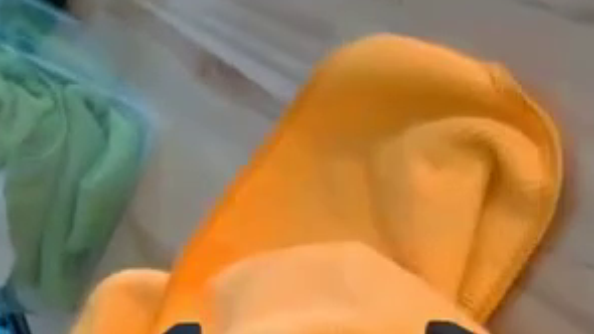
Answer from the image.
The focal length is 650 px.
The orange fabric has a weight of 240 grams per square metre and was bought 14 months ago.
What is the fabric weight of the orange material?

The orange material weighs 240 grams per square metre.

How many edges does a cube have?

A cube has twelve edges.

Compare the depth of the orange cloth at (369, 238) and the spot at pixel (164, 155); which is closer to the camera? Answer in a sentence.

Comparing how far the orange cloth at (369, 238) and the spot at pixel (164, 155) are from the camera, the nearer is the orange cloth at (369, 238).

How far off is the spot at pixel (568, 119) from whoever took this picture? Answer in a sentence.

The distance between the lens and the spot at pixel (568, 119) is 0.200 m.

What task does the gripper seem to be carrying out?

Handling or folding fabric

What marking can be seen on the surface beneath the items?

The greyish surface has brownish, wood-like streaks.

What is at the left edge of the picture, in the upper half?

It is a clear bluish container with green fabric in it.

